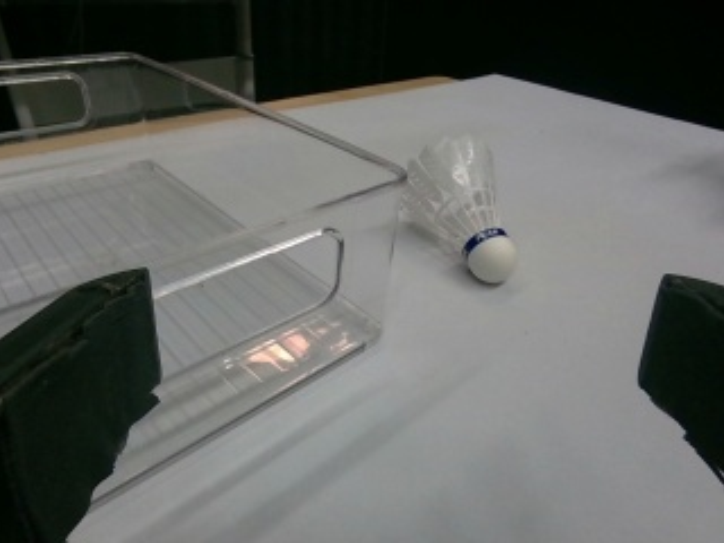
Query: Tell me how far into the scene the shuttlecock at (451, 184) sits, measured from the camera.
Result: The shuttlecock at (451, 184) appears at a camera distance of 274 millimetres.
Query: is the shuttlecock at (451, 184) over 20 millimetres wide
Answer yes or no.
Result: Yes.
